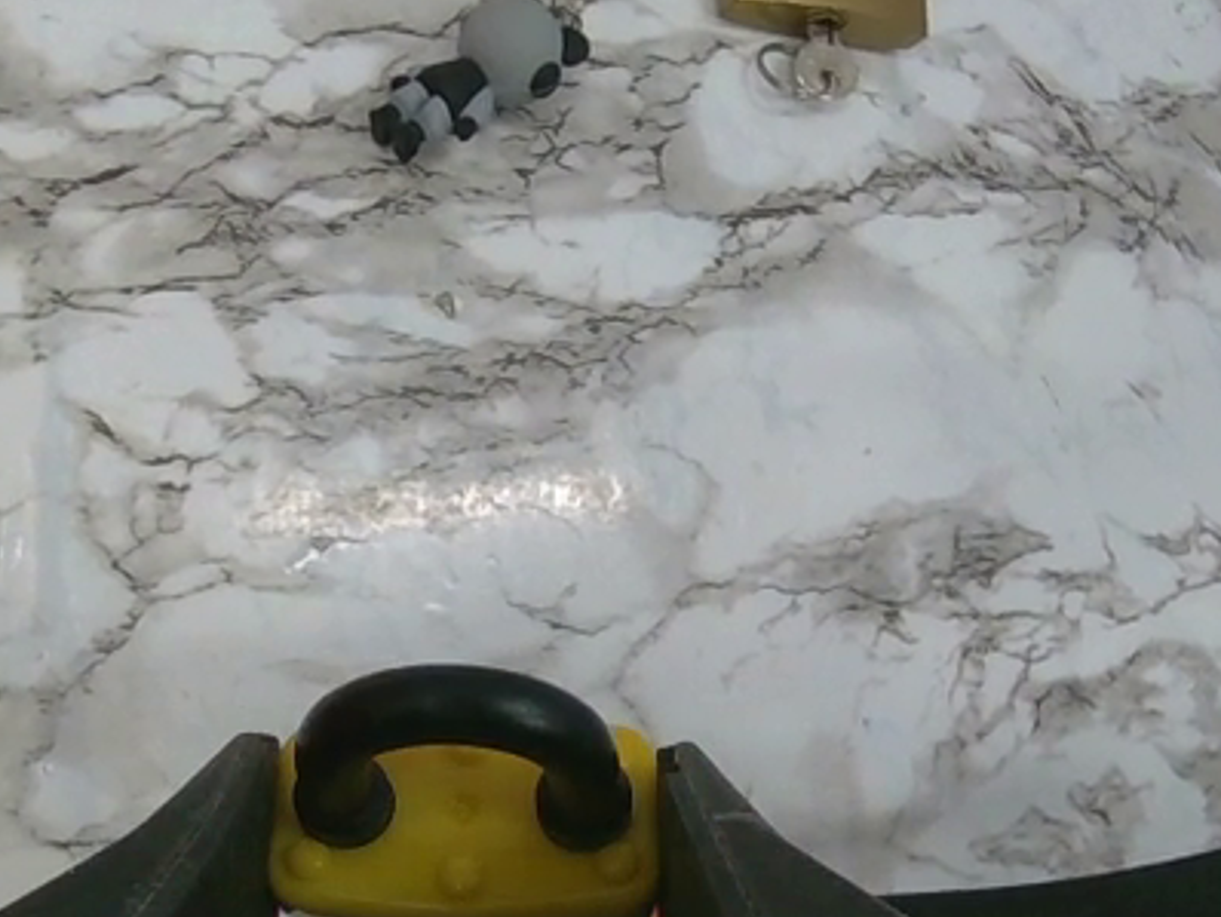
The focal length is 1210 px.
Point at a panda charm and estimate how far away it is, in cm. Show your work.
Position in the image: (513, 47)
Opposite edges: (396, 157), (551, 14)
Span in pixels = sqrt((551 - 396)^2 + (157 - 14)^2) = 211 px
True span ≈ 5.4 cm
Depth = focal length * true span / span in pixels = 1210 * 5.4 / 211 = 31.0 cm
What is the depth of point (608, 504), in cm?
32.3
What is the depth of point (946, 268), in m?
0.368
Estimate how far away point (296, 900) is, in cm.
12.7
